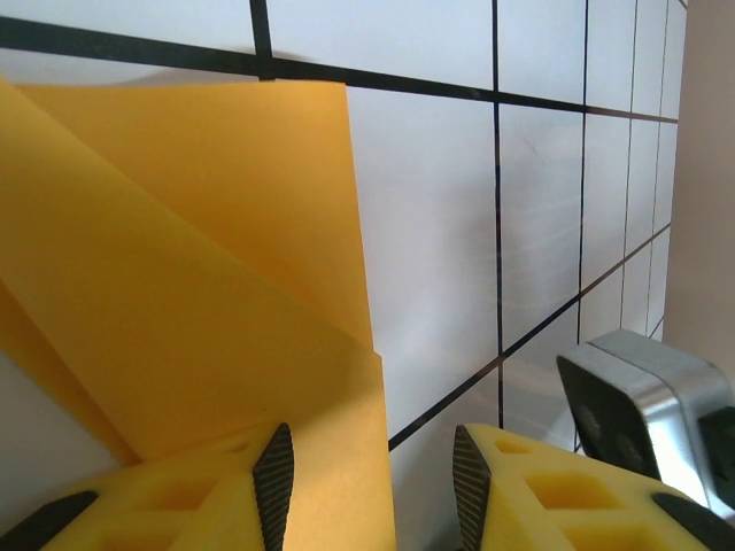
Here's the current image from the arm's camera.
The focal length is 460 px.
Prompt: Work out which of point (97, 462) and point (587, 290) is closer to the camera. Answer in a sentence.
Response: Point (97, 462) is closer to the camera.

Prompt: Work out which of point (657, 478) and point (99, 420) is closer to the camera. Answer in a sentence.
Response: Point (99, 420) is closer to the camera.

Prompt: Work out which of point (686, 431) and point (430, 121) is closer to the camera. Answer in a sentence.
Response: Point (686, 431) is closer to the camera.

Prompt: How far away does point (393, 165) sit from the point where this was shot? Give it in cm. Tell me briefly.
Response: Around 12.2 centimeters.

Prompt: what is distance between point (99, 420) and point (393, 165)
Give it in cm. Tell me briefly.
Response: ~8.8 centimeters

